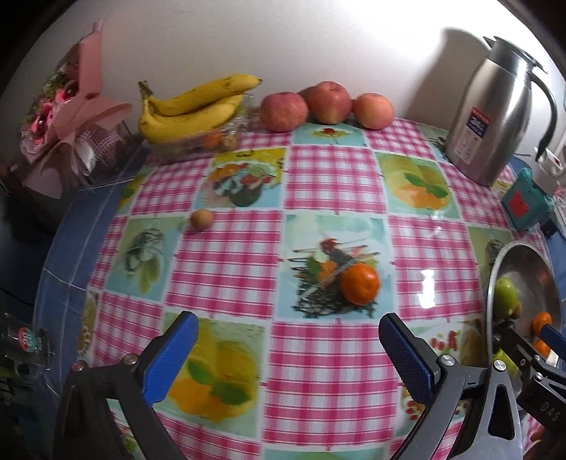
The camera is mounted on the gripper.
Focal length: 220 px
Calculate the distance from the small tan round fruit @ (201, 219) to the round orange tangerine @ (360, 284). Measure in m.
0.182 m
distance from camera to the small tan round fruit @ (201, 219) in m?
0.233 m
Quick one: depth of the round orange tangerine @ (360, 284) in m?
0.176 m
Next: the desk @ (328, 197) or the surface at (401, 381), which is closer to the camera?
The surface at (401, 381)
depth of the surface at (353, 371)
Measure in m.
0.168 m
